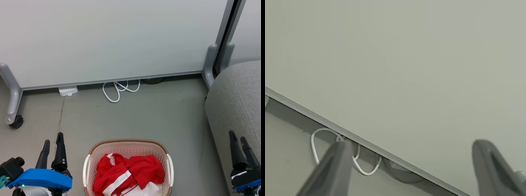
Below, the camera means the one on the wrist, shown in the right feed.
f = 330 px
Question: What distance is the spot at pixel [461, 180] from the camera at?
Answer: around 89.9 cm

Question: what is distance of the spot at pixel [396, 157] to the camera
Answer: around 86.7 cm

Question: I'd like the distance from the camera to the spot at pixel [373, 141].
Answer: around 84.4 cm

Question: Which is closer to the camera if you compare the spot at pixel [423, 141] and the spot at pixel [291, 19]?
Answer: the spot at pixel [291, 19]

